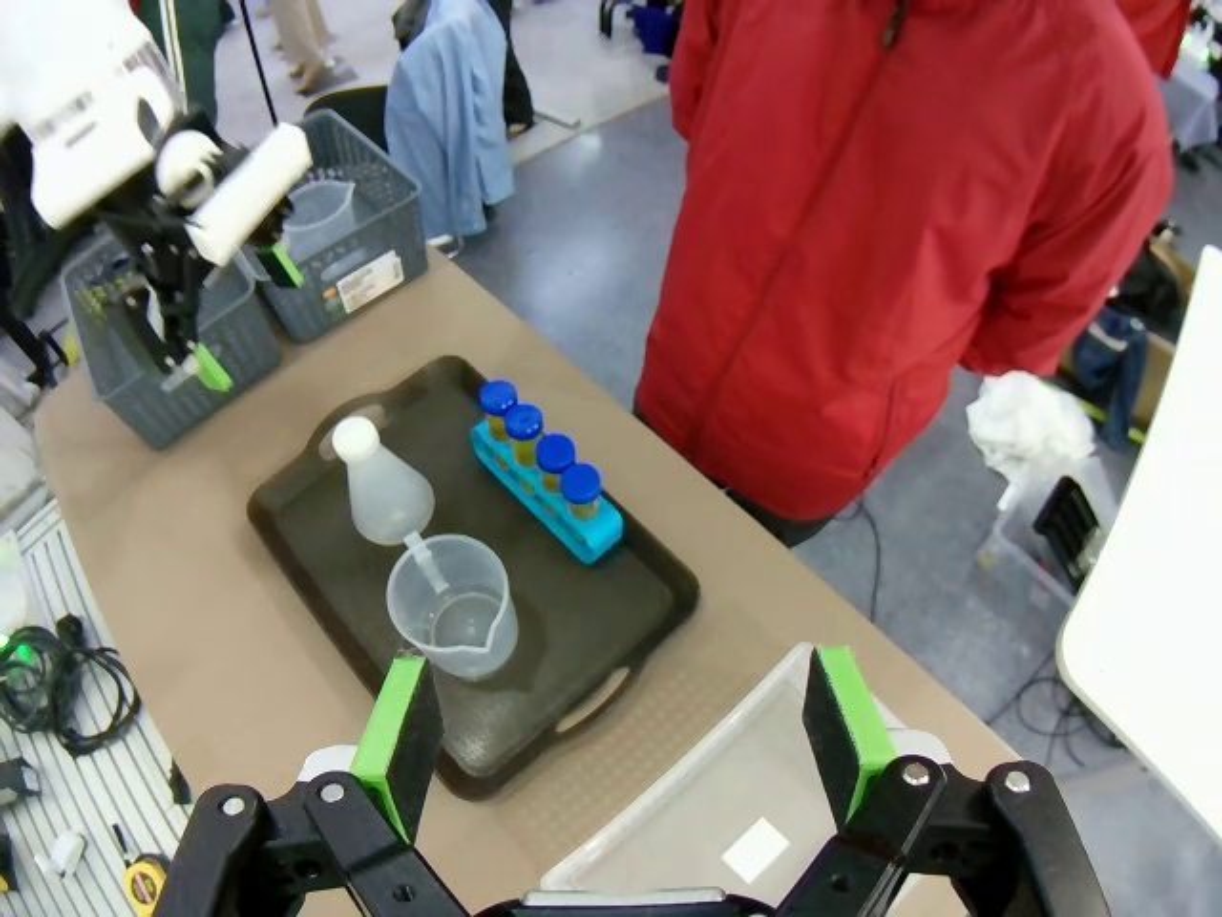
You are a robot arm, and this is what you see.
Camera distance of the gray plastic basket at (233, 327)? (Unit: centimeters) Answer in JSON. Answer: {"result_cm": 67.3}
